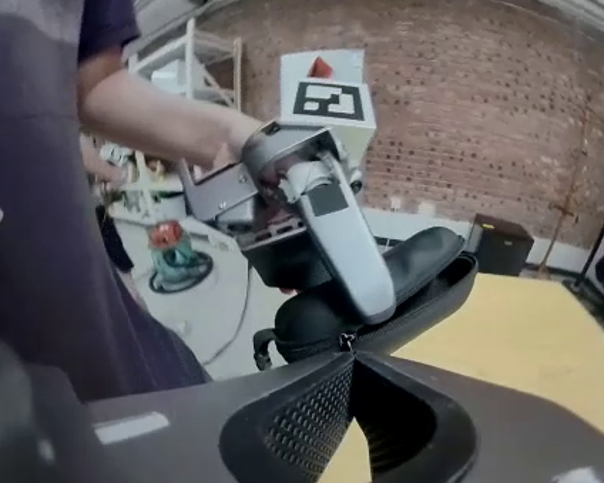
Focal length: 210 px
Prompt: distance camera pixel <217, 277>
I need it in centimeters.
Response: 171.6 centimeters

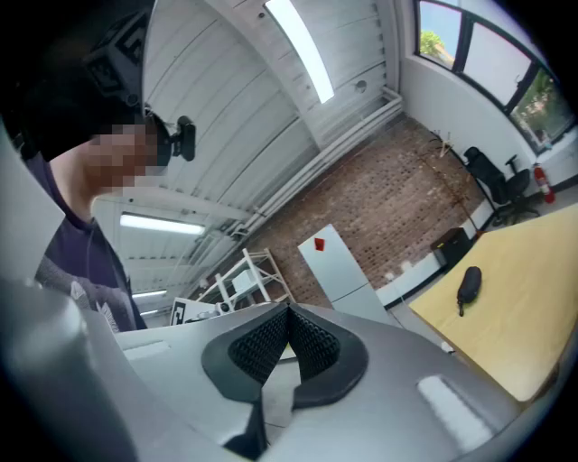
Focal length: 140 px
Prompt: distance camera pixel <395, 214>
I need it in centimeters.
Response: 168.2 centimeters

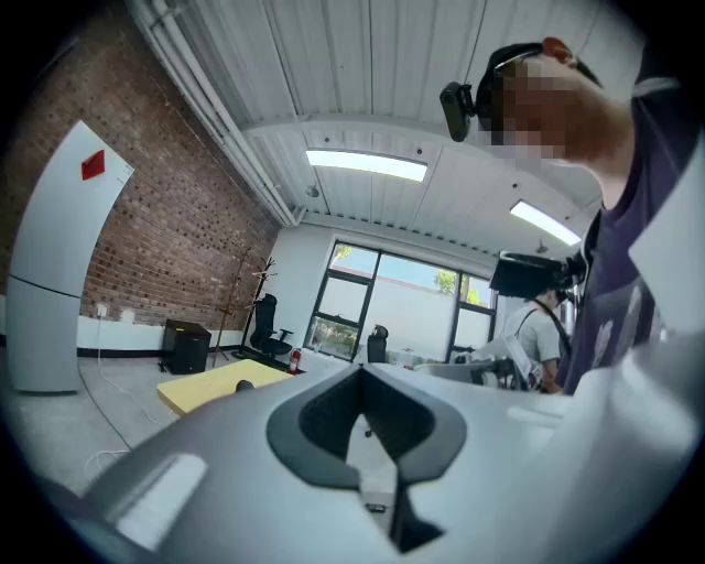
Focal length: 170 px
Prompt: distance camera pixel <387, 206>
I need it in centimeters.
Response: 231.3 centimeters

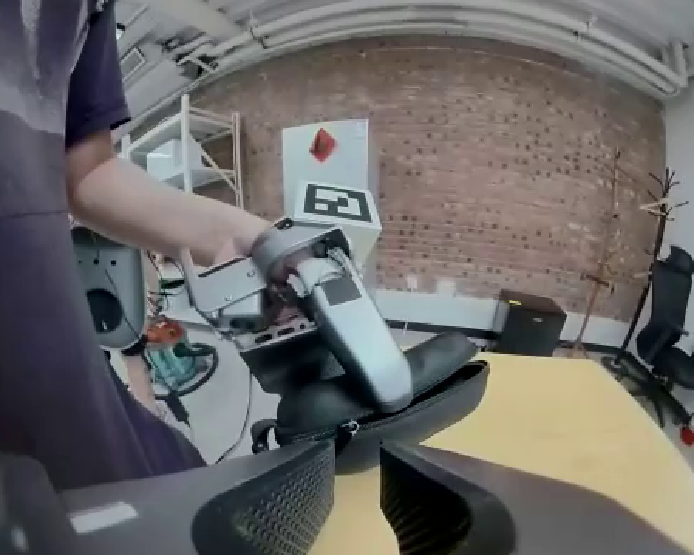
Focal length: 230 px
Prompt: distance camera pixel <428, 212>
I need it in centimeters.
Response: 170.4 centimeters

